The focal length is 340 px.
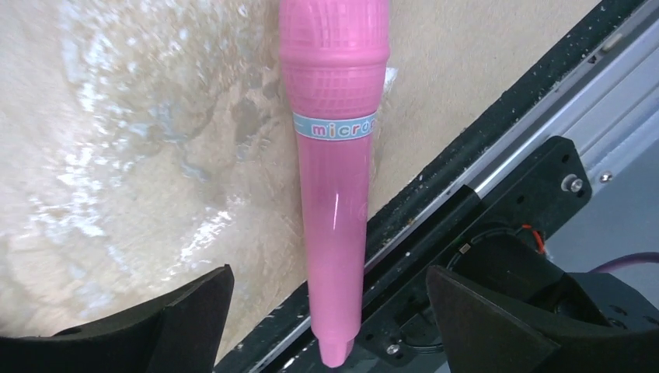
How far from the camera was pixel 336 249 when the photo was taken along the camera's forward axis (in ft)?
0.558

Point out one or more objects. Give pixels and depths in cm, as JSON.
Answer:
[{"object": "pink mic", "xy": [334, 179], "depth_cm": 15.0}]

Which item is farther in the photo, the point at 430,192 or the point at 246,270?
the point at 430,192

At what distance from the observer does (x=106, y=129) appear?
145 mm

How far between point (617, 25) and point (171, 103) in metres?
0.273

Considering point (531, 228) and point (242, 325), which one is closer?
point (242, 325)

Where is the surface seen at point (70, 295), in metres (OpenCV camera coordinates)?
(-0.135, 0.054, 0.170)

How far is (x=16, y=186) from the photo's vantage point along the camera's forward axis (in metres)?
0.143

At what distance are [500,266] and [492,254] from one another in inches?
0.42

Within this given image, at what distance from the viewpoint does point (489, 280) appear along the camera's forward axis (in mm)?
198

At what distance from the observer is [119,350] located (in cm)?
6.8

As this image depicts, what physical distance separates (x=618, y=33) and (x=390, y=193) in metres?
0.185

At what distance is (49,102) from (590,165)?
1.075 feet

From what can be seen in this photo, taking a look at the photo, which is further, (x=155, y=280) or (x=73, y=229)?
(x=155, y=280)

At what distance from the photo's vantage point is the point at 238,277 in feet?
0.647

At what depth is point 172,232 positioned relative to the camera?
0.173 m

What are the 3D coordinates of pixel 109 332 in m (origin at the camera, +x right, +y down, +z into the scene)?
(-0.048, 0.030, 0.070)

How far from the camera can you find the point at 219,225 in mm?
180
